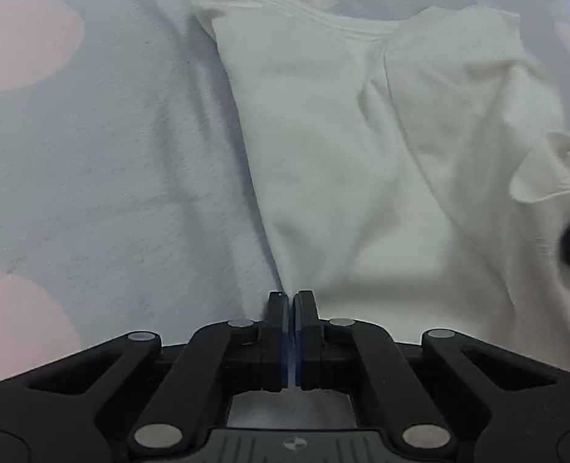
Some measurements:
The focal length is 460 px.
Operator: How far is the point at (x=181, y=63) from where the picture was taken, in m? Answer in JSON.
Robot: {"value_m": 0.201}
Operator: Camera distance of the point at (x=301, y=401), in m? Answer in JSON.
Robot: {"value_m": 0.157}
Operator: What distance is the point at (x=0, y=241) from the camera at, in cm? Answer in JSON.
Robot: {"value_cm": 14.3}
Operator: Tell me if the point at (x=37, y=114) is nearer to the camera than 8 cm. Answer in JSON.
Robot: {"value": false}
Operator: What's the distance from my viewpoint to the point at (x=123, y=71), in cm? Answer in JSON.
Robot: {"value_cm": 18.9}
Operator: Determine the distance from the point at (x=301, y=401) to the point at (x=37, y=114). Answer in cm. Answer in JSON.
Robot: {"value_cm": 15.5}
